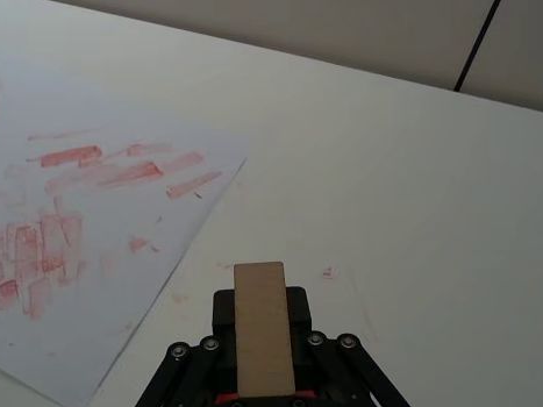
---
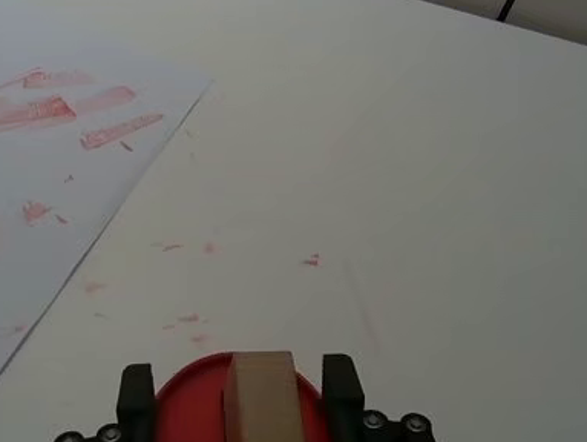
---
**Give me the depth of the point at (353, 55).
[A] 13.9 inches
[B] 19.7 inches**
A

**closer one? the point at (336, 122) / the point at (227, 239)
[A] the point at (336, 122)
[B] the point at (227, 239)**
B

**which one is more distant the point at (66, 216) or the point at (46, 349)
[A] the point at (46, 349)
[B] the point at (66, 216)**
B

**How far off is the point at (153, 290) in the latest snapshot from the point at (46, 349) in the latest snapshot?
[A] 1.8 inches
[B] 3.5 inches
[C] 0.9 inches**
A

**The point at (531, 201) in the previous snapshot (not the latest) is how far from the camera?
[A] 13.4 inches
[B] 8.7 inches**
A

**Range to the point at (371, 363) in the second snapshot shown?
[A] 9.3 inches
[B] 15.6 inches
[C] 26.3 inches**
A

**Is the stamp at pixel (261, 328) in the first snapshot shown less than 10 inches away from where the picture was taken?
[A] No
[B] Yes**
B

